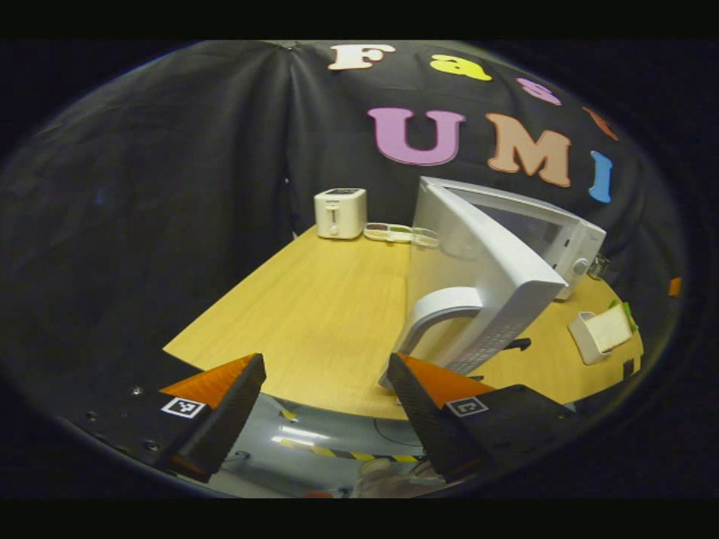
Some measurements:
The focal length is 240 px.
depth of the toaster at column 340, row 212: 24 in
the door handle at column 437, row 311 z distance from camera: 5 in
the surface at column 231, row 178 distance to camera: 22 in
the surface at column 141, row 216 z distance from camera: 14 in
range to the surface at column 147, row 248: 15 in
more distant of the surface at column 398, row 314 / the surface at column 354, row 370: the surface at column 398, row 314
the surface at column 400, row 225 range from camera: 31 in
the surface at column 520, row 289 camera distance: 4 in
